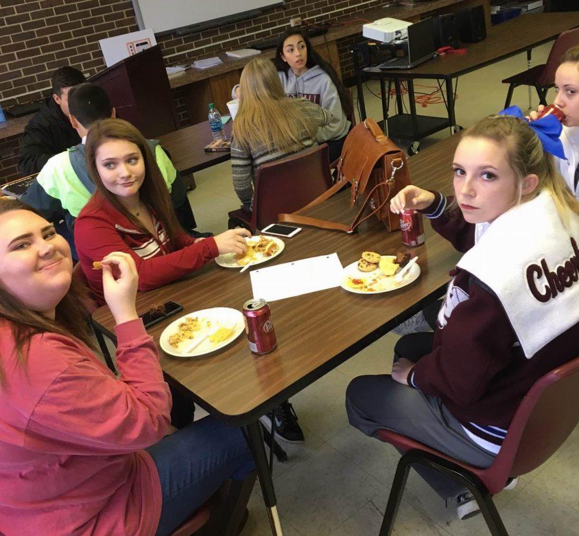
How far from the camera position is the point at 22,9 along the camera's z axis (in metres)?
5.25

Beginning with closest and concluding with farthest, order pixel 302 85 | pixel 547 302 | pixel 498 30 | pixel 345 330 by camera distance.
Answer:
pixel 547 302 → pixel 345 330 → pixel 302 85 → pixel 498 30

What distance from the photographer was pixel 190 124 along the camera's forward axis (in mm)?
6367

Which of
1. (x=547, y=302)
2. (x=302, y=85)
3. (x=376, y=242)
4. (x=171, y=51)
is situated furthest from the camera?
(x=171, y=51)

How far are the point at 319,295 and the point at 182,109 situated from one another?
517cm

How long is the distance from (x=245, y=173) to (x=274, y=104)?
36cm

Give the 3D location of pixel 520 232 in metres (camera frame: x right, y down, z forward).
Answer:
(0.49, -0.08, 1.27)

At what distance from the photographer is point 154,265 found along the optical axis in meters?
1.88

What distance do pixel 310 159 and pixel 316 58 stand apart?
159cm

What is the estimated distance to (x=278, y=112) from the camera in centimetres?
283

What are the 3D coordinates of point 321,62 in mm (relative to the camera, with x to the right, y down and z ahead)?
(213, -1349, 3930)

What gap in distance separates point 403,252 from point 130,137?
1.03 meters

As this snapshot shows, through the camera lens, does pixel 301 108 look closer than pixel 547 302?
No

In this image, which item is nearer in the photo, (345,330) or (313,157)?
(345,330)

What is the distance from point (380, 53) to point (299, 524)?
423 cm

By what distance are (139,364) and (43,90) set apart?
4941mm

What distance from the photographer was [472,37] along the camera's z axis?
15.4 feet

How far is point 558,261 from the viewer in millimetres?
1265

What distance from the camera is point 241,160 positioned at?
291 cm

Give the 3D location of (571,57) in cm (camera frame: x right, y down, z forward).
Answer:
(101, -76, 215)

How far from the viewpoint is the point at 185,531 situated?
4.55 feet

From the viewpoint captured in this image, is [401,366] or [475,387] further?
[401,366]

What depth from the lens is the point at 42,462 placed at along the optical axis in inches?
45.9
